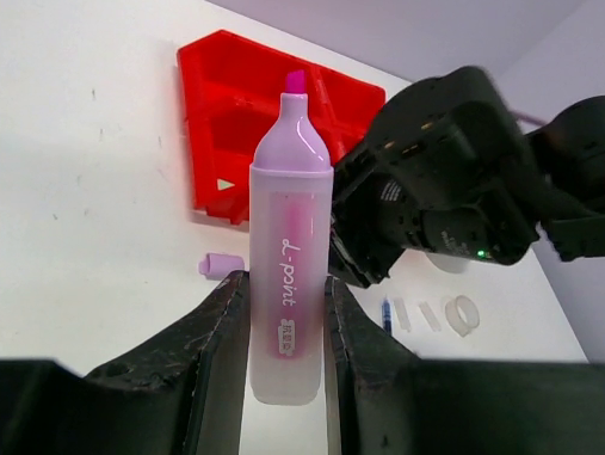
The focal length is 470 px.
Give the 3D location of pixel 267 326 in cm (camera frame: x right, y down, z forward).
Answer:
(-1.0, 3.0, 14.2)

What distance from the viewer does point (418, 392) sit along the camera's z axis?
3.5 cm

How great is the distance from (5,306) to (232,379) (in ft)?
1.114

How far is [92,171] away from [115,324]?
16.2 centimetres

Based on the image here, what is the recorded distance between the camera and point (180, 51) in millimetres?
591

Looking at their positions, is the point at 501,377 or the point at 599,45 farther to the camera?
the point at 599,45

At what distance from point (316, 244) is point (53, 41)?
52.9 centimetres

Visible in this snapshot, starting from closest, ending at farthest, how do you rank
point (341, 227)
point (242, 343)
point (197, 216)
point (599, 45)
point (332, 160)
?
point (242, 343)
point (341, 227)
point (197, 216)
point (332, 160)
point (599, 45)

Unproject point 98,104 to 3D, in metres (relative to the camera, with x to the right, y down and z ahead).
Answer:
(-0.224, -0.135, 0.516)

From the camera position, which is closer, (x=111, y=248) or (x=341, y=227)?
(x=341, y=227)

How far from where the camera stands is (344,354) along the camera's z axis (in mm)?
84

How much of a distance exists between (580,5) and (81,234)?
1.001 meters

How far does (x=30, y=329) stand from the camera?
14.41 inches

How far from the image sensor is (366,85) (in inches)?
27.93

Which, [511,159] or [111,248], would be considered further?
[111,248]

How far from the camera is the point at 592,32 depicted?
896 millimetres

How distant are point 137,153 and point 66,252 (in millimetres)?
145

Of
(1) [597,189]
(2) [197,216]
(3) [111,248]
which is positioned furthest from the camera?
(2) [197,216]

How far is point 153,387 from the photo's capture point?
0.058 metres

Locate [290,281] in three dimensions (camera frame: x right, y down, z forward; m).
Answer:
(-0.003, 0.016, 0.137)

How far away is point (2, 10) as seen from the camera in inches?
20.17

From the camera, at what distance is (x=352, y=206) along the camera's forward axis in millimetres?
339

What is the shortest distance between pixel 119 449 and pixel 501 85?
1.152 metres
